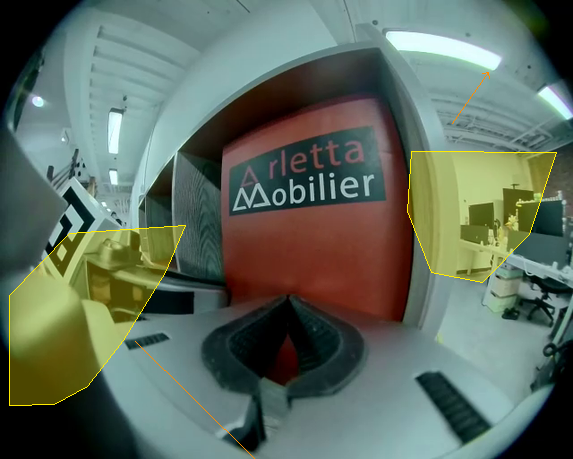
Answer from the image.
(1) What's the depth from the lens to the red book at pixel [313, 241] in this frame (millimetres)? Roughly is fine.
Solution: about 109 millimeters
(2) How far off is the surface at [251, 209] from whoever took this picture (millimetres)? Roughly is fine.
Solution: about 122 millimeters
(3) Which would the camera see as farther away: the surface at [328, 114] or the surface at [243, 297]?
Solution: the surface at [243, 297]
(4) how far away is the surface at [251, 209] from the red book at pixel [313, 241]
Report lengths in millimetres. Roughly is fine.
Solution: about 63 millimeters
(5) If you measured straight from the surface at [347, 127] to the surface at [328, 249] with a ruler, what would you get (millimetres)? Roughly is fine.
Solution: about 108 millimeters
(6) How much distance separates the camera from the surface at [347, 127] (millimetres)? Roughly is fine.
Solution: about 97 millimeters
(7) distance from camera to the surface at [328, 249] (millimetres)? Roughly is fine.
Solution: about 105 millimeters
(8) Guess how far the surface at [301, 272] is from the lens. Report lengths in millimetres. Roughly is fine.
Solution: about 113 millimeters
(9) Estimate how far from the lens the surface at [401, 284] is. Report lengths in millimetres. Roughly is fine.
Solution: about 88 millimeters
